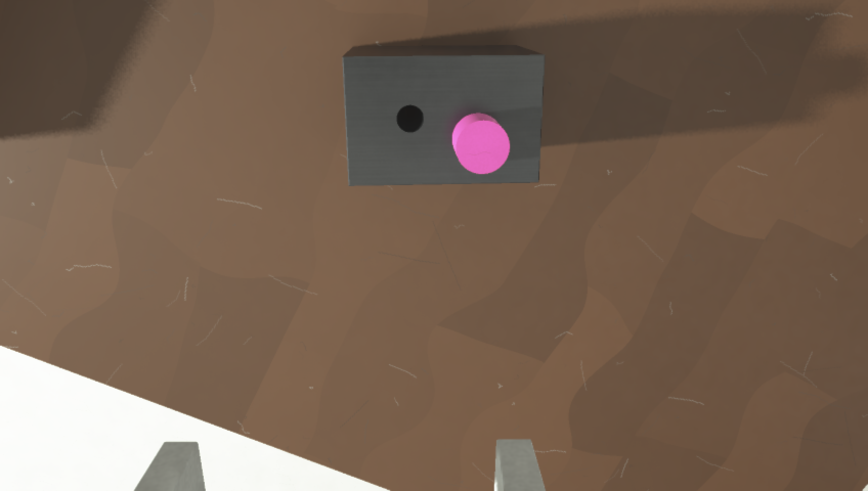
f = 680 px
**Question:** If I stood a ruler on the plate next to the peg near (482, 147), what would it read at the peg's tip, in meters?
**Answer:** 0.018

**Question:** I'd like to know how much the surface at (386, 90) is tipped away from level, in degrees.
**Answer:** 0

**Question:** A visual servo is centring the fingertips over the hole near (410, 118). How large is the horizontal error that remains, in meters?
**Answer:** 0.023

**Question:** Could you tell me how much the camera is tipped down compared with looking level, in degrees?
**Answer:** 70

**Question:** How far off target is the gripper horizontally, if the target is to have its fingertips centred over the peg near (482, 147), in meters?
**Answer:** 0.042

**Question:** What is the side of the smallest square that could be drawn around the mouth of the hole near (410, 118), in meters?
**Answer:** 0.011

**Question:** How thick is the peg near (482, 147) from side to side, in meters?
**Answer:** 0.021

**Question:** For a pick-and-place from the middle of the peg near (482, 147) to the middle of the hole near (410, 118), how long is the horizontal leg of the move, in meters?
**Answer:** 0.029

